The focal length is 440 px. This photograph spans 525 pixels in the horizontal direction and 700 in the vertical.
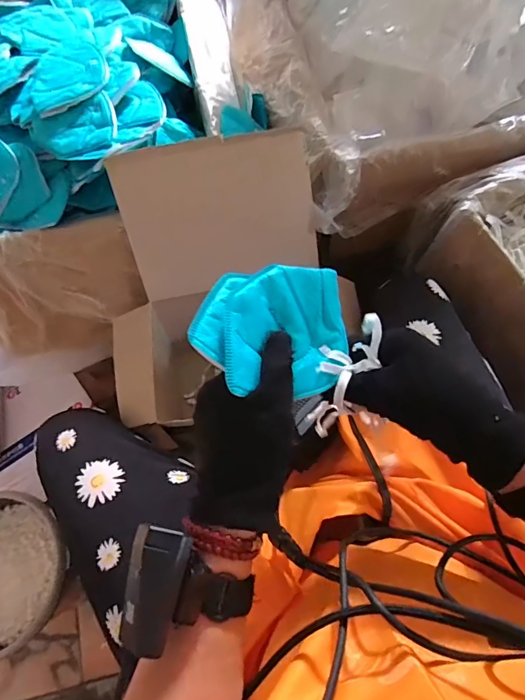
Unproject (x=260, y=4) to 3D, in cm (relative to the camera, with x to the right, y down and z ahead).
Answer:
(-0.3, -56.2, 72.1)

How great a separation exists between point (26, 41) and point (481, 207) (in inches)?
28.53

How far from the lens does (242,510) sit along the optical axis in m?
0.30

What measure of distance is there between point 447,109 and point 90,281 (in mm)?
546

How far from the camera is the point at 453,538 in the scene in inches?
15.25

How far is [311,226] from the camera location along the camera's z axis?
62.4 centimetres

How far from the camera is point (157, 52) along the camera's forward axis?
70.9 cm

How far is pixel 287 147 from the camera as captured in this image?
57.4cm

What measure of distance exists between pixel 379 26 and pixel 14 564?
0.99 m

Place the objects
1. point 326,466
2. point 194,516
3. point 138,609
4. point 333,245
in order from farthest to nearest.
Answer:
point 333,245 > point 326,466 > point 194,516 > point 138,609

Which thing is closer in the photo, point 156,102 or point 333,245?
point 156,102

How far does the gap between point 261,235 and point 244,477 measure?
16.64 inches

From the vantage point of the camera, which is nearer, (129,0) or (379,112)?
(379,112)

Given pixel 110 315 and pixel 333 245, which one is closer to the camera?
pixel 110 315

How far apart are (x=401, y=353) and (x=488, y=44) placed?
1.715 feet

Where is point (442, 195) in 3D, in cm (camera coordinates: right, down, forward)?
(24.6, -21.2, 60.2)

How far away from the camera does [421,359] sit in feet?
1.05

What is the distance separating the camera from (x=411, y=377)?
32.5 centimetres

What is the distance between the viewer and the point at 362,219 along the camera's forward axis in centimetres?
65.5

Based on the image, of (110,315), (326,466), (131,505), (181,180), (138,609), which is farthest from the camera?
(110,315)

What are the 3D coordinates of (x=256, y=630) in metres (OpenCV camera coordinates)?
(-0.005, 0.228, 0.353)

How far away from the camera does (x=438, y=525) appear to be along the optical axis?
0.40 meters

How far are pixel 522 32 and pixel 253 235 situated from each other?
1.582 ft
